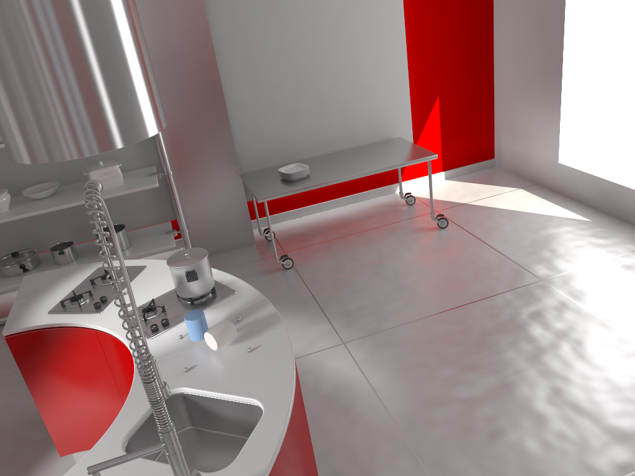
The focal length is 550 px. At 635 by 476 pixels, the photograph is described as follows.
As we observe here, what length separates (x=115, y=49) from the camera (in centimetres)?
203

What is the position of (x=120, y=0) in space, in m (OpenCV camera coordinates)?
(-0.73, -0.88, 2.04)

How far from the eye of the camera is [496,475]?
249 cm

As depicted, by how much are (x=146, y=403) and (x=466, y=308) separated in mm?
2382

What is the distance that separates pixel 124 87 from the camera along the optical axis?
2.09 m

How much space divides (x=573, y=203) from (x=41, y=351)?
4.36 m

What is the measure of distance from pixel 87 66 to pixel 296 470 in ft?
5.21

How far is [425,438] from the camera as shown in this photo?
8.99ft

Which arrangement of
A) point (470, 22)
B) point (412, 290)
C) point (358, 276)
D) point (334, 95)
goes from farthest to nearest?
point (470, 22) > point (334, 95) > point (358, 276) > point (412, 290)

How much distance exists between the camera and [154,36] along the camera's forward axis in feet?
13.8

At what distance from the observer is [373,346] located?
3.46 meters

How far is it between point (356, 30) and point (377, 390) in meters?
3.11

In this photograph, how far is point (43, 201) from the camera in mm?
4142

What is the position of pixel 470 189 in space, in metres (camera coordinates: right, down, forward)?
(1.54, -0.48, 5.55)

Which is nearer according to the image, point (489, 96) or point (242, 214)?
point (242, 214)

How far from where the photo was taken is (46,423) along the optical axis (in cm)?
276

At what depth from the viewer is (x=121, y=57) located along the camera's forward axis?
2061 mm

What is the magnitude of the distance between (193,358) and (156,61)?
9.64 ft

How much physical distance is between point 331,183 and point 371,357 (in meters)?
1.54

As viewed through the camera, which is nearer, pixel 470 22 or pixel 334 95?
pixel 334 95

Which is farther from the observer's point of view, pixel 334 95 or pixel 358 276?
pixel 334 95

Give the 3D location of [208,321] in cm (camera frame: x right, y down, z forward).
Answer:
(-47, 36, 235)

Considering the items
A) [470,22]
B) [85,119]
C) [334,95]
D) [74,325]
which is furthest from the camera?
[470,22]
